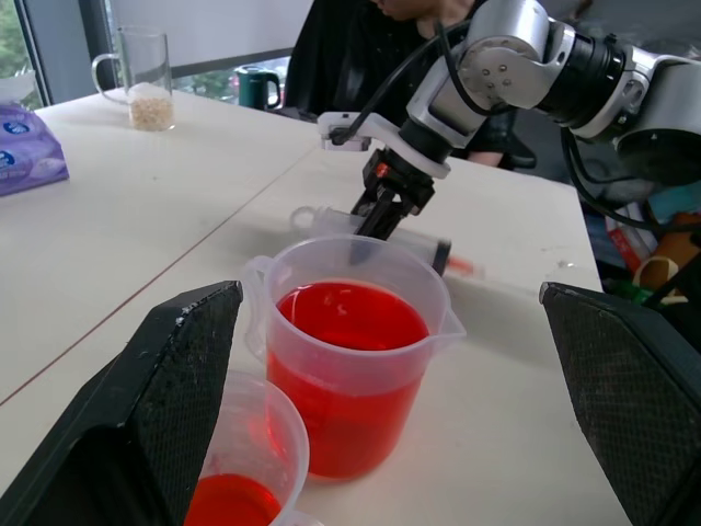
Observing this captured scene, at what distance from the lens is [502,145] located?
3.018 feet

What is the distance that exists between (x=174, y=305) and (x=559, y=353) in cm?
8.0

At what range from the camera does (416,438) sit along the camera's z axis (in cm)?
24.9

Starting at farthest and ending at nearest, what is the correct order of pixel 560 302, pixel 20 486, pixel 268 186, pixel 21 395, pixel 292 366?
pixel 268 186 → pixel 21 395 → pixel 292 366 → pixel 560 302 → pixel 20 486

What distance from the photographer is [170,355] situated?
65 mm

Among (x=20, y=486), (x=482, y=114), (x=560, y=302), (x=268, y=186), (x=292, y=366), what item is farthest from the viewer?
(x=268, y=186)

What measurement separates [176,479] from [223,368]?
0.085ft

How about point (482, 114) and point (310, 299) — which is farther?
point (482, 114)

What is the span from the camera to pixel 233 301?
97mm

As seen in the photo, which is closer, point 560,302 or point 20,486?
point 20,486

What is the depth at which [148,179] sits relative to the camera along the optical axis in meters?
0.463

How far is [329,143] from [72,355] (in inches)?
9.08

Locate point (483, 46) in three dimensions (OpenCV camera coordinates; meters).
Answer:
(0.086, -0.144, 0.281)

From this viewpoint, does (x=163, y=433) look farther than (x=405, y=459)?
No

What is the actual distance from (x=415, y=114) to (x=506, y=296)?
0.173 meters

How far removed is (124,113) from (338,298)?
548 mm

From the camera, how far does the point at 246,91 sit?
1221 mm

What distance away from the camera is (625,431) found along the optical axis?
0.231 ft

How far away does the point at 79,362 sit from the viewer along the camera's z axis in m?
0.256

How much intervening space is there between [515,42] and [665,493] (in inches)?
10.98

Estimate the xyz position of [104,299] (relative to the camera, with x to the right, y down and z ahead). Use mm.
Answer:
(-173, 24, 300)

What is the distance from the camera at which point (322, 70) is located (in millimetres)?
1182

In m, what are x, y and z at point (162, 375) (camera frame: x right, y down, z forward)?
(-0.027, 0.016, 0.062)
